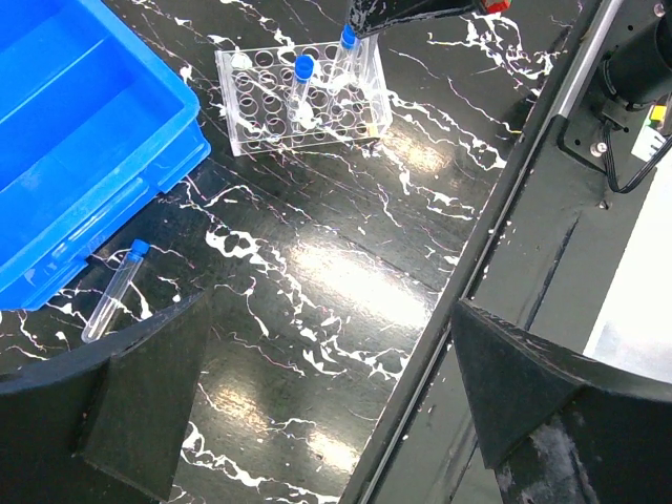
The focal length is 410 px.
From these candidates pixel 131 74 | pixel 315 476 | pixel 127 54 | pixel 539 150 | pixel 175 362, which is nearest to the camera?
pixel 175 362

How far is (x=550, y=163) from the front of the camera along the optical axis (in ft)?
1.284

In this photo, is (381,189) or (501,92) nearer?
(381,189)

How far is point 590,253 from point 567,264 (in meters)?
0.027

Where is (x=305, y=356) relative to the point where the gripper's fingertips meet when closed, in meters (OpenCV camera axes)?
(-0.025, 0.065, 0.192)

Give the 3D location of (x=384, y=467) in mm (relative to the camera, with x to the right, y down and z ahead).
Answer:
(40, 179, 343)

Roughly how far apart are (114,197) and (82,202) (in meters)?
0.020

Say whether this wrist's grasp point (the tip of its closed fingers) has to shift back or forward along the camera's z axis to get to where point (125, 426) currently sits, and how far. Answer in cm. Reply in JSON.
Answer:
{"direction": "back", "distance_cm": 6.2}

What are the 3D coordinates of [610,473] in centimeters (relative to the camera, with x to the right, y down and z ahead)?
(4.5, 3.6, 6.7)

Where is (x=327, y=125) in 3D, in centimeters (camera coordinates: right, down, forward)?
(-0.9, -11.5, 36.1)

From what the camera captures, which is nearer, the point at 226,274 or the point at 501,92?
the point at 226,274

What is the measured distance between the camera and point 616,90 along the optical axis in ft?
1.280

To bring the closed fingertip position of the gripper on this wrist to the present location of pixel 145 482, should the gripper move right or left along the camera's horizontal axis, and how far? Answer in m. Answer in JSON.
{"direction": "left", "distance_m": 0.044}

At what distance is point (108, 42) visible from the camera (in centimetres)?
27.6

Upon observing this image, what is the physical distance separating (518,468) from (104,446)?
0.092 metres

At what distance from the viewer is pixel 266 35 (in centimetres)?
36.1

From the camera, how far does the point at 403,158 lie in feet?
1.215

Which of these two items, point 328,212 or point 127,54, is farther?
point 328,212

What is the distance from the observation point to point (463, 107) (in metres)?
0.384

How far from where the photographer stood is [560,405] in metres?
0.081

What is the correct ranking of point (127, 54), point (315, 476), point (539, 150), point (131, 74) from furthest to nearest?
1. point (539, 150)
2. point (315, 476)
3. point (131, 74)
4. point (127, 54)

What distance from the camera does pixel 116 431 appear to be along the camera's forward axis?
3.29 inches

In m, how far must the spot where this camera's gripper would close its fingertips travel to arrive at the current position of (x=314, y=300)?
0.199

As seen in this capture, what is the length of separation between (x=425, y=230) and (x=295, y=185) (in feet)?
0.401

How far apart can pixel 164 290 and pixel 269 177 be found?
0.415 feet

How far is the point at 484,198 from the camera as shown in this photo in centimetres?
37.9

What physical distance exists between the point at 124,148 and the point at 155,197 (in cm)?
4.7
